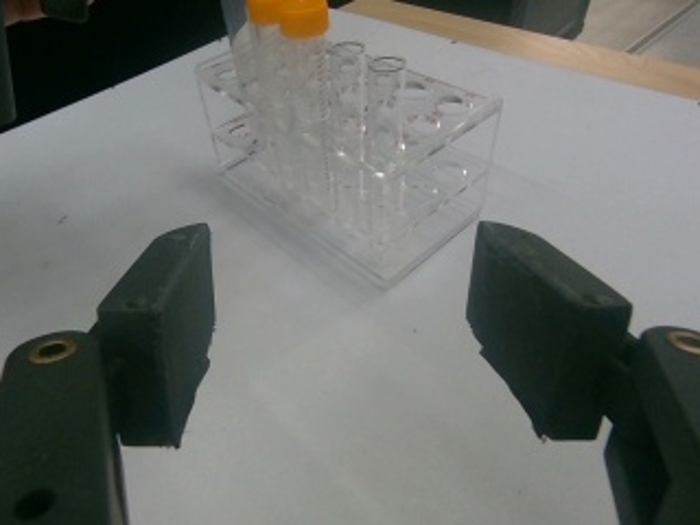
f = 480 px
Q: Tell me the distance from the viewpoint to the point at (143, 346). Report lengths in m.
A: Roughly 0.070 meters.
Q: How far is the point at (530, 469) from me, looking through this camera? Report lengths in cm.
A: Roughly 18.4 centimeters.
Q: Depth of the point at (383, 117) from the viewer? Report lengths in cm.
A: Roughly 22.2 centimeters.
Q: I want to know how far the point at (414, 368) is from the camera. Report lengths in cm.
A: Roughly 21.4 centimeters.
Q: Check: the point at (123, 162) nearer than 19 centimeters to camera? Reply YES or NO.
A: NO.
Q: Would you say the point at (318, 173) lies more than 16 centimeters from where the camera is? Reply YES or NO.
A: YES.
